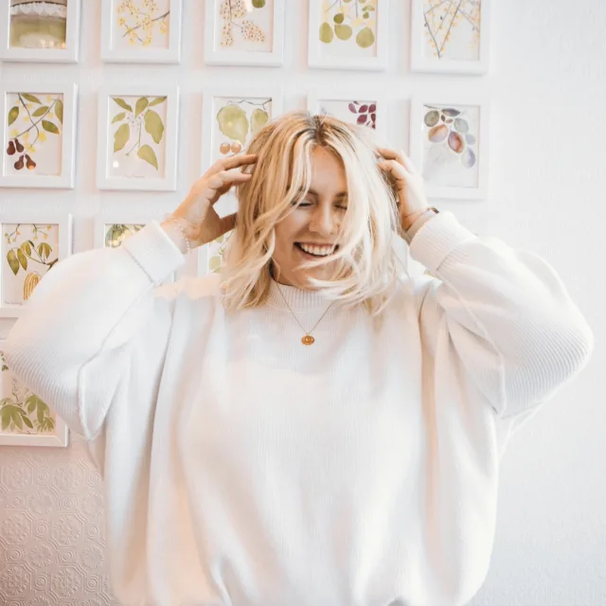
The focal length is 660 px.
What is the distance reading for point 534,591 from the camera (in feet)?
5.62

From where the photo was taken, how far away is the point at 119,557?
1.07 metres

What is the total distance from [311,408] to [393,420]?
126mm

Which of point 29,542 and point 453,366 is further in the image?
point 29,542

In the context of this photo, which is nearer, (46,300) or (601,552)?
(46,300)

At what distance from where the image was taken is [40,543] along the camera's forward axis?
1.74 m

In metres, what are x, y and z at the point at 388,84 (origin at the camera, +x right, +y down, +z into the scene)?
(0.22, -0.57, 1.72)

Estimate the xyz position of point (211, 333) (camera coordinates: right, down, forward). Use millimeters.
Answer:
(-150, 51, 1089)

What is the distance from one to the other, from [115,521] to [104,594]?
0.81m

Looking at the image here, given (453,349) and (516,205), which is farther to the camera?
(516,205)

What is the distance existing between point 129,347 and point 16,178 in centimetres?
92

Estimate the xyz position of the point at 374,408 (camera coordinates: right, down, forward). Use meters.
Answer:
(0.11, 0.16, 1.01)

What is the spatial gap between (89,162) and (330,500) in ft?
3.84

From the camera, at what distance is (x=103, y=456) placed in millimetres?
1084

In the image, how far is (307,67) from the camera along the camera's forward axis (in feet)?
5.62

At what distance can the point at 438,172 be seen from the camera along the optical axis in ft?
5.60

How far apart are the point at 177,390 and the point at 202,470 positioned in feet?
0.45

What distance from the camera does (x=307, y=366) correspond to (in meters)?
1.06

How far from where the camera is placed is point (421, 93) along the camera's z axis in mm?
1707

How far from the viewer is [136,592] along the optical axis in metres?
1.07

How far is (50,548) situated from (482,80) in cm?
166
